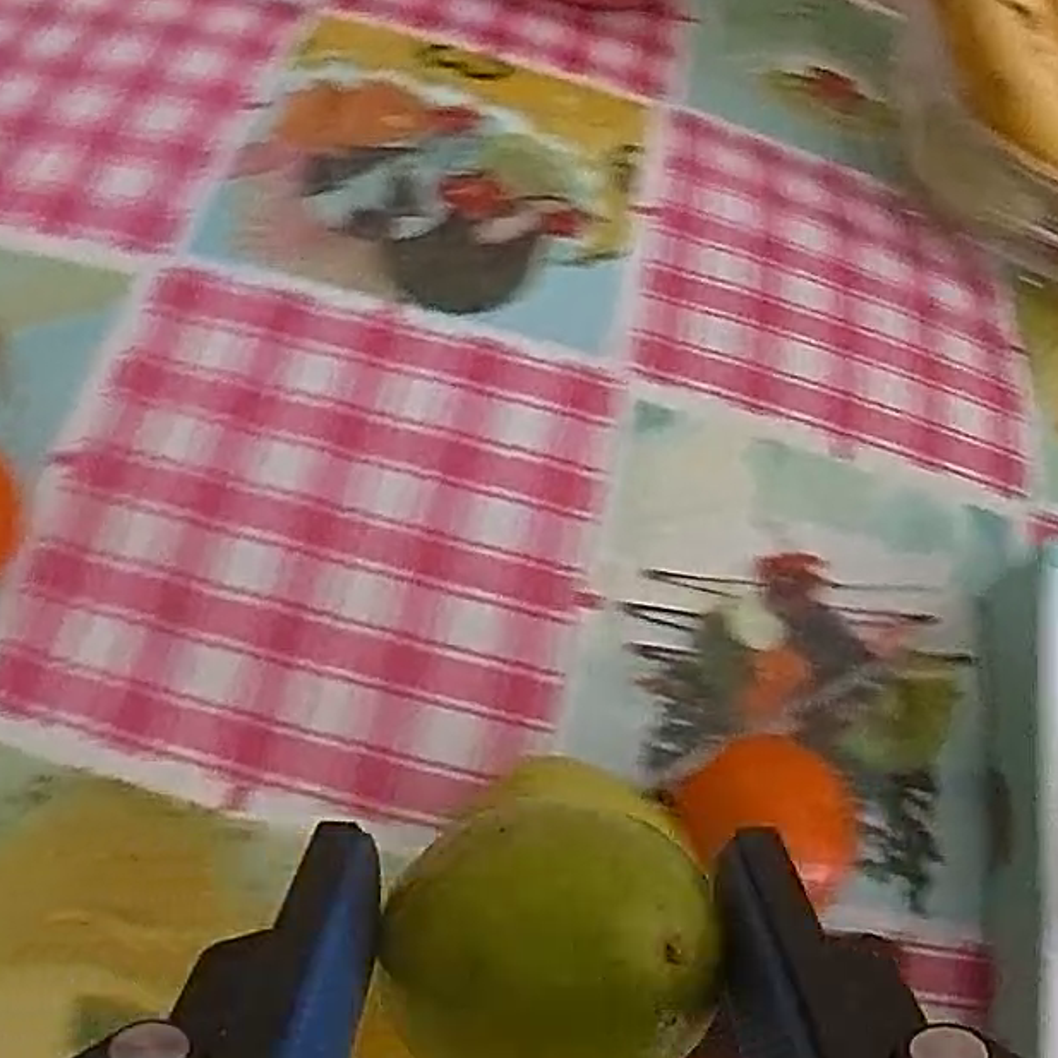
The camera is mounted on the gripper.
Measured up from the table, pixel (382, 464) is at 0.0 inches.
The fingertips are 3.1 inches off the table.
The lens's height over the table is 8.2 inches.
